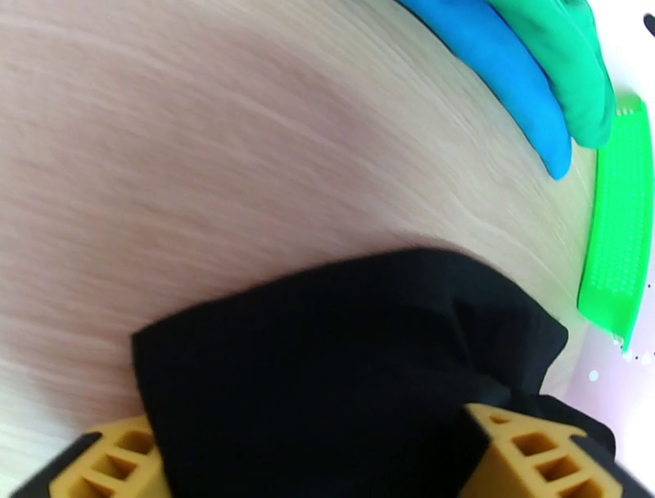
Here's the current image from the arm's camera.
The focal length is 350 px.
Q1. Suppose the green cloth at (x=556, y=29) gets nudged to the right in the picture; would it end up more centred?
A1. no

Q2. Suppose the planner mirrors the frame horizontally. Which side, right or left, holds the green cloth at (x=556, y=29)?
A2. left

